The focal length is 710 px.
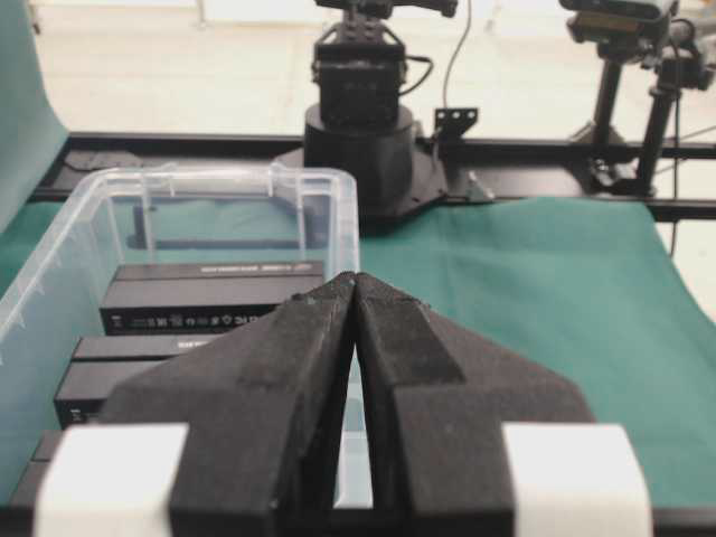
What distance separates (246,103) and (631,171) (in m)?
2.027

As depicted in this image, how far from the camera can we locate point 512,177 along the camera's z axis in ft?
2.805

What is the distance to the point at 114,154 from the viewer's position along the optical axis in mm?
889

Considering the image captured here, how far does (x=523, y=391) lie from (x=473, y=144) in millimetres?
863

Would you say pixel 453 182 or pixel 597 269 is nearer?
pixel 597 269

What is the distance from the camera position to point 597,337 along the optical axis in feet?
0.374

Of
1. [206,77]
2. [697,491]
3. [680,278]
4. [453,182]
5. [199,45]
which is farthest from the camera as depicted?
[199,45]

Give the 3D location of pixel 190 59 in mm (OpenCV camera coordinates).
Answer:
(-683, -891, 3118)

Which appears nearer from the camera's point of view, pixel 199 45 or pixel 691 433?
pixel 691 433

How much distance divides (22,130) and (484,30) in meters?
3.220

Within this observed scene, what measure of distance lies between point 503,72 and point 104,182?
2851 millimetres

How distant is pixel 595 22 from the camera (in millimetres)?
561

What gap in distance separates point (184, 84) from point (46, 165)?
6.989 feet

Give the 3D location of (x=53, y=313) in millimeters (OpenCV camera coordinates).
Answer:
(-169, 29, 409)

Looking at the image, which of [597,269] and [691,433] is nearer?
[691,433]

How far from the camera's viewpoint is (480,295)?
0.659 metres

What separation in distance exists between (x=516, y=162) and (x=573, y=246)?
196 mm

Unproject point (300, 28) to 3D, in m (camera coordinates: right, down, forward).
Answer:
(-0.226, -1.151, 3.490)

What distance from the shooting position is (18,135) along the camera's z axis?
77.6 centimetres

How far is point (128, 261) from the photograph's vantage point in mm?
531

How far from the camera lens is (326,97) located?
732 mm

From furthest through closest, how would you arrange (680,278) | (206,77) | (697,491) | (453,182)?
1. (206,77)
2. (453,182)
3. (680,278)
4. (697,491)

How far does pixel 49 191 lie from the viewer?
2.569 ft
